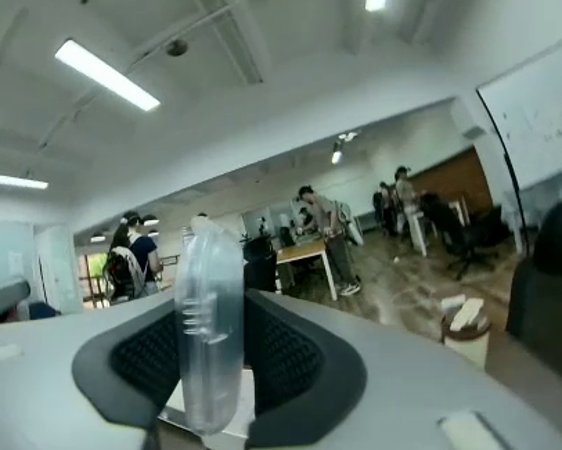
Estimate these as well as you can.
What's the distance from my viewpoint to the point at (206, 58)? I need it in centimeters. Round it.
209 cm

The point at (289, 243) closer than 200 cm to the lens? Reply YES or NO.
NO

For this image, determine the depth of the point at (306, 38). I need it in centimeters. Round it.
221 cm

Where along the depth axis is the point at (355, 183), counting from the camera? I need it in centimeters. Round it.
524 cm

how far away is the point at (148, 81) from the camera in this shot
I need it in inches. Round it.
81 in

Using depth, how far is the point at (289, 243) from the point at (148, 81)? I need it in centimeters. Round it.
369 cm

